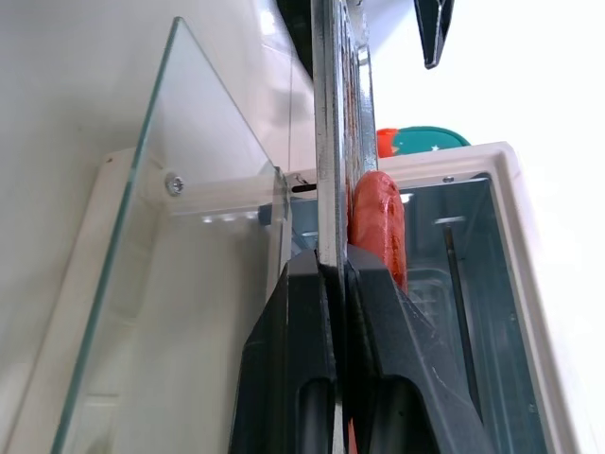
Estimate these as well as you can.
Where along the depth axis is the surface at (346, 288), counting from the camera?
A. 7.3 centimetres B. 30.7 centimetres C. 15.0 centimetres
A. 7.3 centimetres
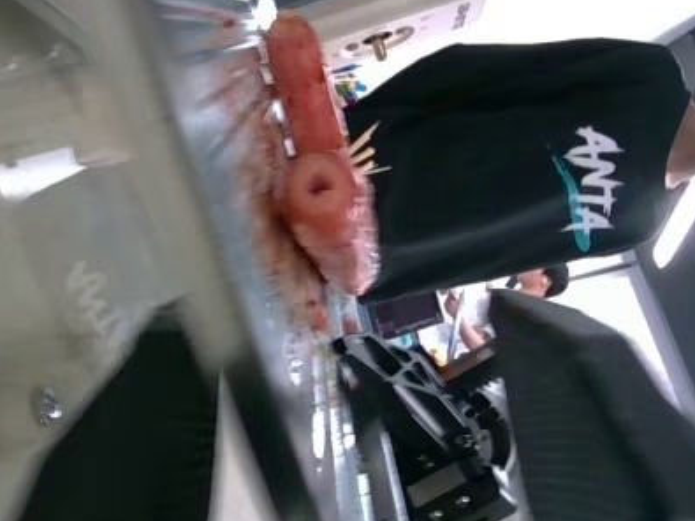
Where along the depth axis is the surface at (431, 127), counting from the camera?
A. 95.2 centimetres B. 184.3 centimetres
A. 95.2 centimetres
